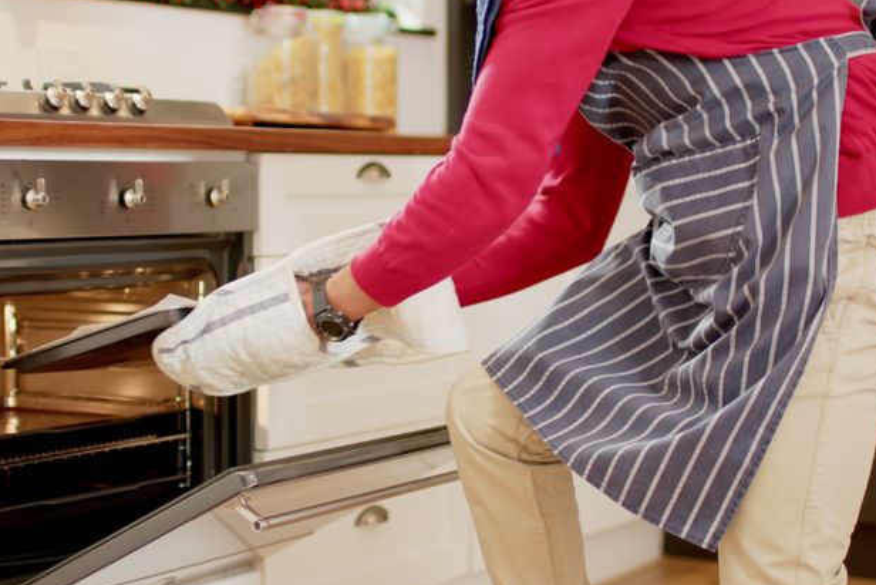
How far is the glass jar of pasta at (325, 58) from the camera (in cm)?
281.4
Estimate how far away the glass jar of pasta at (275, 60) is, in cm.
274.2
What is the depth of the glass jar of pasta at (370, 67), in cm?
287.3
